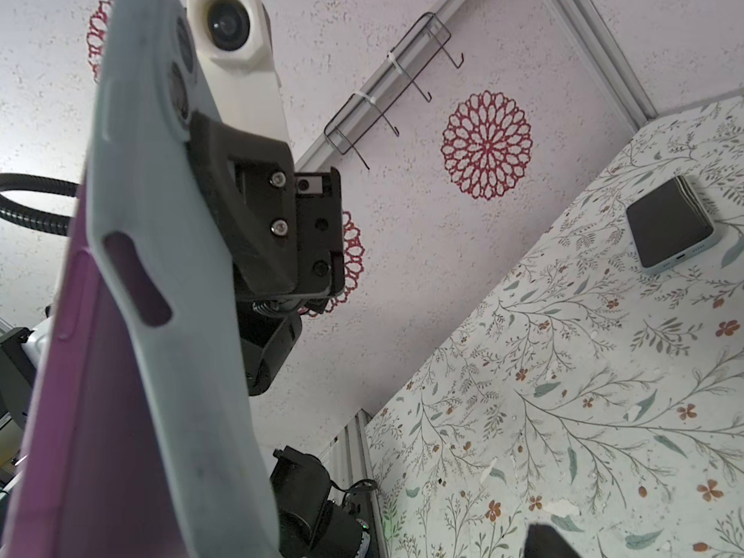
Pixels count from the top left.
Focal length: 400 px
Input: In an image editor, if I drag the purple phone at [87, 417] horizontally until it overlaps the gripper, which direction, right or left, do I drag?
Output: Right.
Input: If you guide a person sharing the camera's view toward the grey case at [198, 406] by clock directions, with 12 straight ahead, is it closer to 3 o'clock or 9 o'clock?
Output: 9 o'clock.
